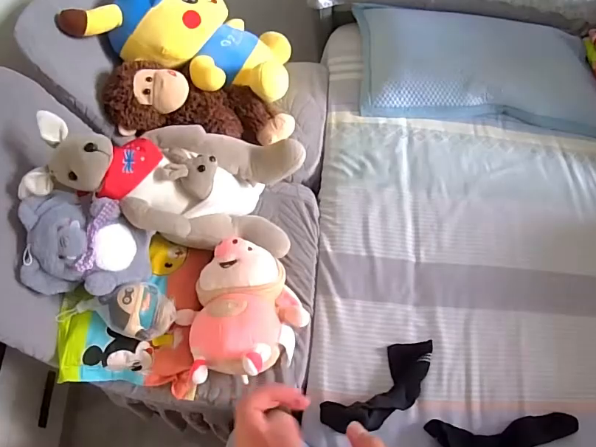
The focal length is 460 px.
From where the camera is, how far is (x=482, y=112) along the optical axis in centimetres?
99.1

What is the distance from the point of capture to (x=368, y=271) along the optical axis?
75.7 centimetres

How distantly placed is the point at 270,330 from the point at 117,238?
25.5cm

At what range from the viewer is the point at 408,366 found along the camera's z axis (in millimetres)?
645

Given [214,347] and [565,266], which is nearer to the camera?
[214,347]

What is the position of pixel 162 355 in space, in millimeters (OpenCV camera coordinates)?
(-209, 195, 652)

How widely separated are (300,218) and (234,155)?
0.175 metres

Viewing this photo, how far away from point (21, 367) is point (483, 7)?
1500 millimetres

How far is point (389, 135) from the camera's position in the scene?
94.2 centimetres

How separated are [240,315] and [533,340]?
48.1 cm

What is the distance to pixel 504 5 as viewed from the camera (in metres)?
1.095

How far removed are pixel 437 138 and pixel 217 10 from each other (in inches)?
21.60

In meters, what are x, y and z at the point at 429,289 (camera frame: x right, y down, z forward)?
(0.219, 0.104, 0.732)

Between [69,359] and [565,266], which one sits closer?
[69,359]

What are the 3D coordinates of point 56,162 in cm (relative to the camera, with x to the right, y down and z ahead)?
(-33.0, -10.2, 56.7)

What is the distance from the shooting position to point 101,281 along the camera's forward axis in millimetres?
602

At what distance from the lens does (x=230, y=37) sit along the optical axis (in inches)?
36.85

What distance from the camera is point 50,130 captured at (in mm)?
573

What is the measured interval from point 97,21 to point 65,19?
65 mm

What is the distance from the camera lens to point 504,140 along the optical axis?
94.1 cm
